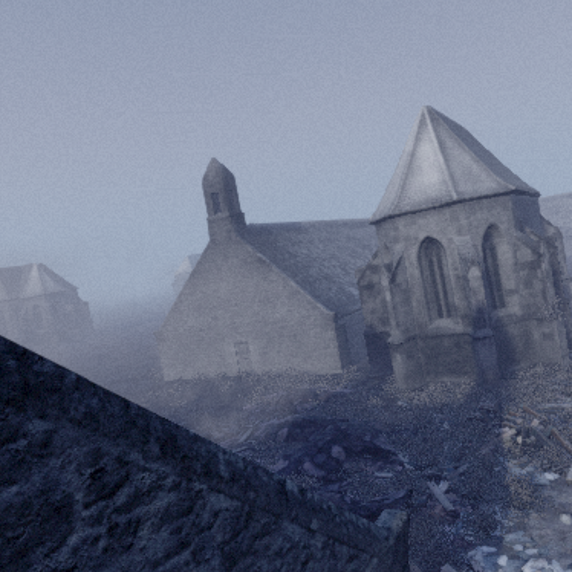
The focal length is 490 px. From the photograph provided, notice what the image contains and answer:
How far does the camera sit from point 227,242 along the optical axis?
97.7 ft

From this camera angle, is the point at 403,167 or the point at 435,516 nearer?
the point at 435,516

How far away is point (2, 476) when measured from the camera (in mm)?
2552

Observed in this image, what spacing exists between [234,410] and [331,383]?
4.70 meters

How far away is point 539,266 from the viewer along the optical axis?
18639mm

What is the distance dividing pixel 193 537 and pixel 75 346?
71.6m

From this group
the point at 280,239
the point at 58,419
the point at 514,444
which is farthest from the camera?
the point at 280,239

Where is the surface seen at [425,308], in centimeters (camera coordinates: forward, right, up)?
(2006, 597, -93)

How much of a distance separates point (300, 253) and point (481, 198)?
14926 millimetres

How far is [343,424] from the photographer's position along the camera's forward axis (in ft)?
54.0

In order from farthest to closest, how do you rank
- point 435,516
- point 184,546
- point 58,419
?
point 435,516, point 184,546, point 58,419

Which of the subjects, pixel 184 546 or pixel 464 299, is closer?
pixel 184 546

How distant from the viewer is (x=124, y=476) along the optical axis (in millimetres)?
3022

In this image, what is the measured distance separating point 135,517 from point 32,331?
7795cm

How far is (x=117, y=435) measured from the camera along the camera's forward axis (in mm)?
3013

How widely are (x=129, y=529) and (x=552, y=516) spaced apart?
10.3 meters

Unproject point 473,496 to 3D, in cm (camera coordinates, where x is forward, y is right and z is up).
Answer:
(1111, 442, -492)

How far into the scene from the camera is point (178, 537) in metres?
3.25

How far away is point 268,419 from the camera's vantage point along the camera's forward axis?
20.2 metres

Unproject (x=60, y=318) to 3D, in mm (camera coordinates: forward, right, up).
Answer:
(75087, -31669, -4619)

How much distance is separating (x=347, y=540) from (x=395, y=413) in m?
13.2

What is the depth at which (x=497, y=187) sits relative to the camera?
1921 centimetres

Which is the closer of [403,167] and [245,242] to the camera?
[403,167]
